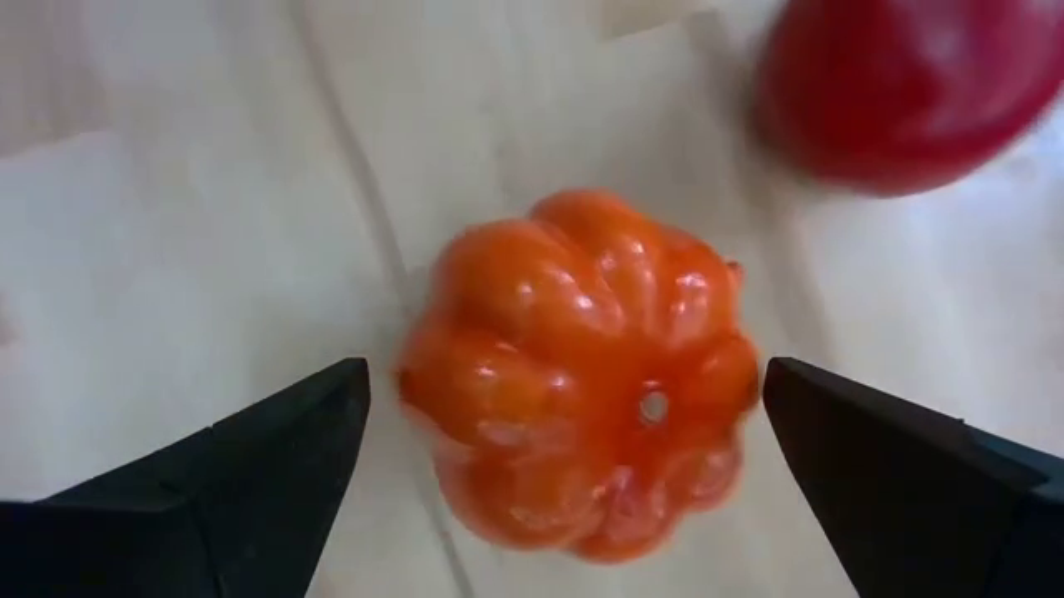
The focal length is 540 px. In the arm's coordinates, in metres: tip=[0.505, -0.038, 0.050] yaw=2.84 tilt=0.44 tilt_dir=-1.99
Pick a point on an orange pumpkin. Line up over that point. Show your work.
Orange pumpkin: at (577, 367)
Where the gripper would land: (581, 386)
Gap right in the image ≈ -0.002 m
Gap up in the image ≈ 0.004 m
Image right, in the arm's axes = (cos(yaw), sin(yaw)) = (cos(2.84), sin(2.84)) = (-0.955, 0.297)
Image up, in the arm's axes = (-sin(yaw), cos(yaw)) = (-0.297, -0.955)
Move = gap right × image right + gap up × image up = -0.002 × (-0.955, 0.297) + 0.004 × (-0.297, -0.955) = (0.001, -0.004) m
Target = tip + move = (0.505, -0.038) + (0.001, -0.004) = (0.506, -0.042) m
Distance to move = √(0.001² + (-0.004)²) = 0.004 m
Lined up to begin with (within 0.02 m)? 0.004 < 0.02, so yes
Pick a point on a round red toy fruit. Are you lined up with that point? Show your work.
Round red toy fruit: at (906, 83)
Where the gripper would land: (581, 386)
Gap right in the image ≈ 0.075 m
Gap up in the image ≈ 0.066 m
Image right, in the arm's axes = (cos(yaw), sin(yaw)) = (cos(2.84), sin(2.84)) = (-0.955, 0.297)
Image up, in the arm's axes = (-sin(yaw), cos(yaw)) = (-0.297, -0.955)
Move = gap right × image right + gap up × image up = 0.075 × (-0.955, 0.297) + 0.066 × (-0.297, -0.955) = (-0.091, -0.041) m
Target = tip + move = (0.505, -0.038) + (-0.091, -0.041) = (0.414, -0.079) m
Distance to move = √((-0.091)² + (-0.041)²) = 0.100 m
Lined up (within 0.02 m)? 0.100 ≥ 0.02, so no
